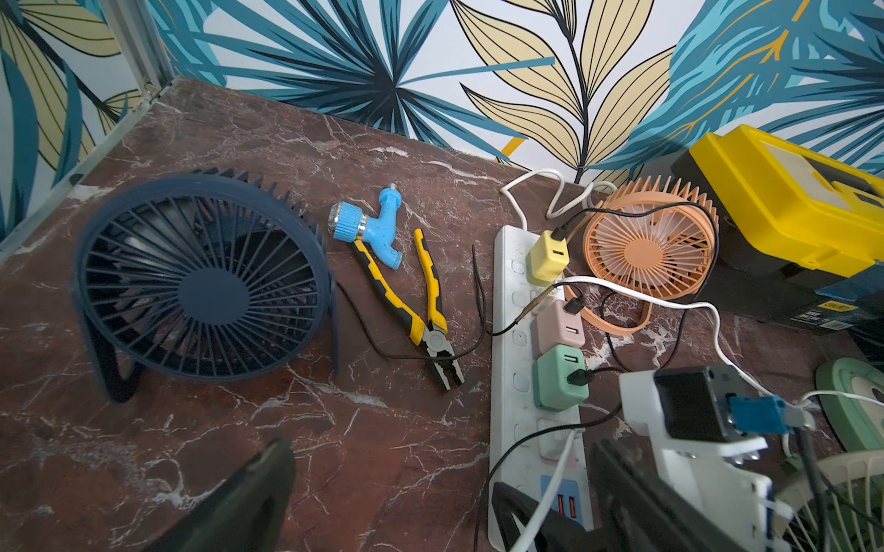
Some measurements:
* **which closer to hand, the blue nozzle @ x=351, y=227 or the green adapter @ x=557, y=395:** the green adapter
* **forward gap from the gripper tips along the approach axis to the yellow-and-black pliers:** 181 mm
* **the power strip lateral displacement from the jaws:** 66 mm to the right
* **the power strip forward offset from the fingertips along the approach axis:** 124 mm
